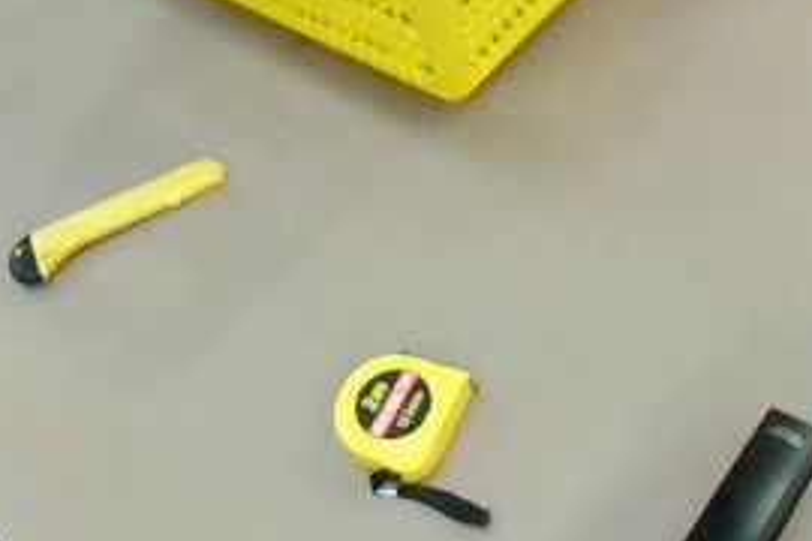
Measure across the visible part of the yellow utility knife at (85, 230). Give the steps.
Physical span ≈ 14.3 cm
Edge pixels: (10, 273), (212, 159)
Apparent span = √((212 - 10)² + (273 - 159)²) = 232 px
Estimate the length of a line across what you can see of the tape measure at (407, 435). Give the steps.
Physical span ≈ 7.2 cm
Edge pixels: (398, 357), (415, 500)
Apparent span = √((415 - 398)² + (500 - 357)²) = 144 px
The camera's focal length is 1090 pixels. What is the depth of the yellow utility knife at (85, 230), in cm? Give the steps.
Distance = focal length × physical span / apparent span = 1090 × 14.3 / 232 = 67.2 cm
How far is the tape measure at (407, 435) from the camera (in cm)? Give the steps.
Distance = focal length × physical span / apparent span = 1090 × 7.2 / 144 = 54.5 cm
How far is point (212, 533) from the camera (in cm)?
53.8
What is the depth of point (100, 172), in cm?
68.5
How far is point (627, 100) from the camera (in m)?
0.627
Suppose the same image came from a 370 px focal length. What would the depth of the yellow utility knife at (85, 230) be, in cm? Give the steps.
Distance = focal length × physical span / apparent span = 370 × 14.3 / 232 = 22.8 cm
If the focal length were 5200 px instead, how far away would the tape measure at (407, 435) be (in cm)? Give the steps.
Distance = focal length × physical span / apparent span = 5200 × 7.2 / 144 = 260.0 cm
